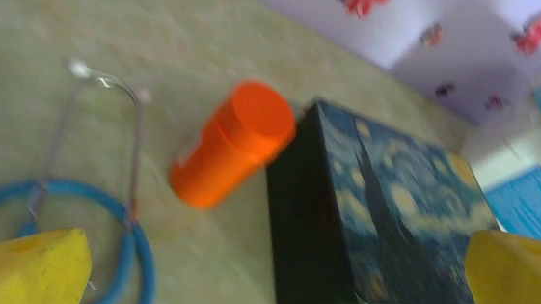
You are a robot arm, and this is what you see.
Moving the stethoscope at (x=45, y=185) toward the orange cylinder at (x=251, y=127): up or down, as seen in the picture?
Up

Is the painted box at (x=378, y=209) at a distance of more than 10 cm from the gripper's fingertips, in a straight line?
Yes

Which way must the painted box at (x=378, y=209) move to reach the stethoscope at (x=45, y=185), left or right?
Left

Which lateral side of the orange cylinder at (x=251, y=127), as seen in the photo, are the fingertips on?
Right

